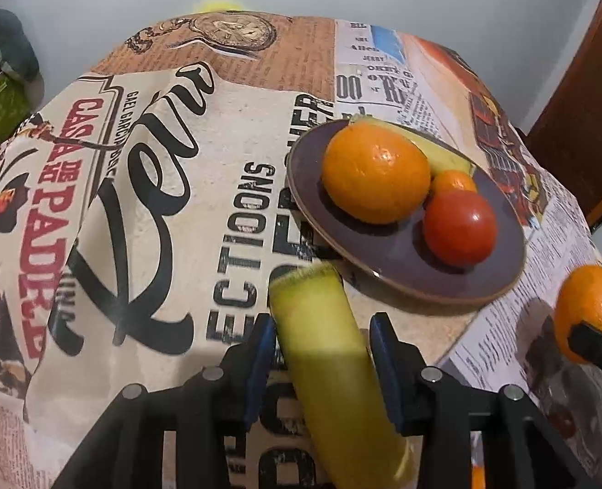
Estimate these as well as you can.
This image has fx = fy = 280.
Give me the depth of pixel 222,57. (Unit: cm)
~27.1 centimetres
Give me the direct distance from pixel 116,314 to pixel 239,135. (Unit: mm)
~165 millimetres
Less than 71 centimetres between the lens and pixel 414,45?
yes
